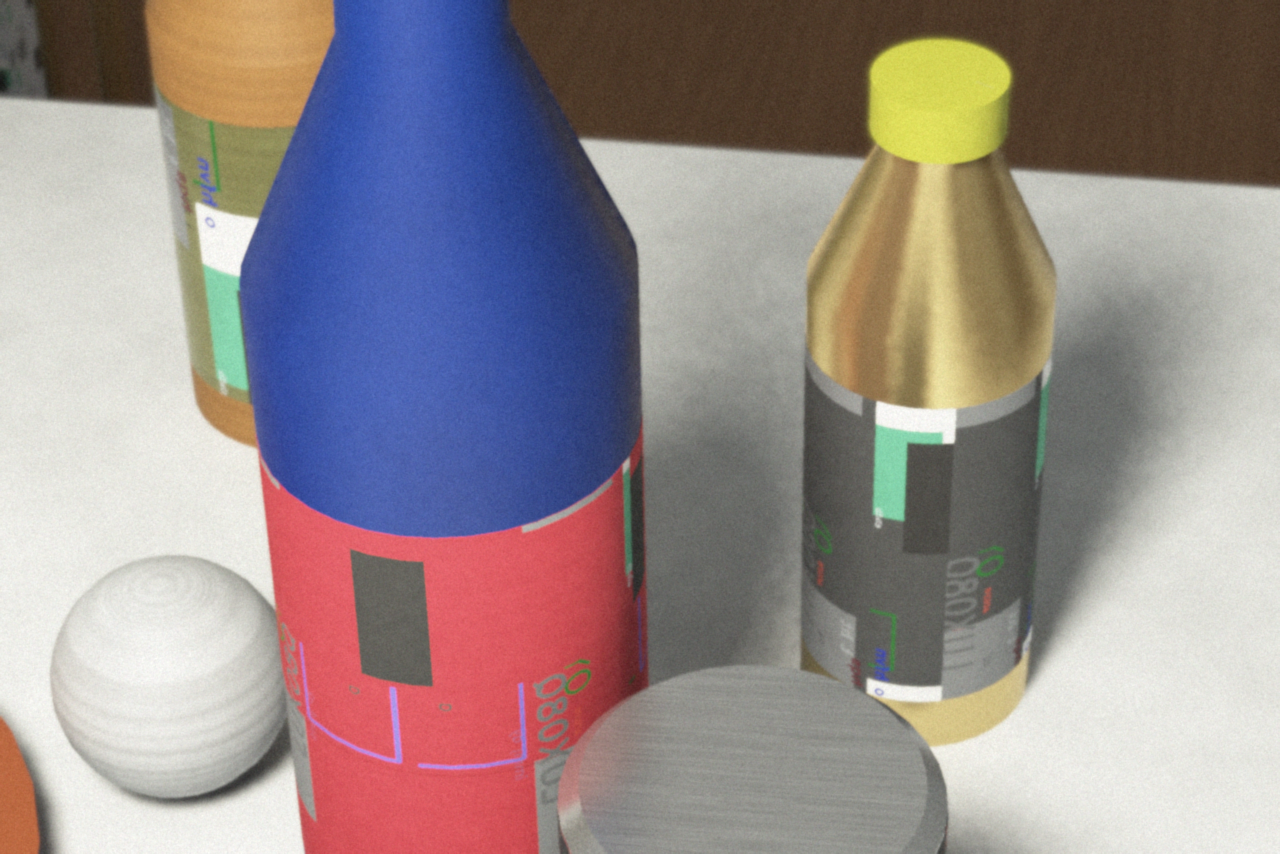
farther from viewpoint the spot at pixel 543,357 vs the bottle near 927,405: The bottle near 927,405.
3D dist the spot at pixel 153,125 to the ball near 169,676: 32 centimetres.
the ball near 169,676 depth (from camera): 73 centimetres.
the spot at pixel 81,651/the spot at pixel 153,125 farther from lens: The spot at pixel 153,125.
the spot at pixel 919,339 depth (from camera): 70 centimetres.
the spot at pixel 248,423 depth from viewpoint: 87 centimetres.
the spot at pixel 475,355 distance to camera: 58 centimetres.
real distance the bottle near 927,405 to the spot at pixel 745,806: 14 centimetres.
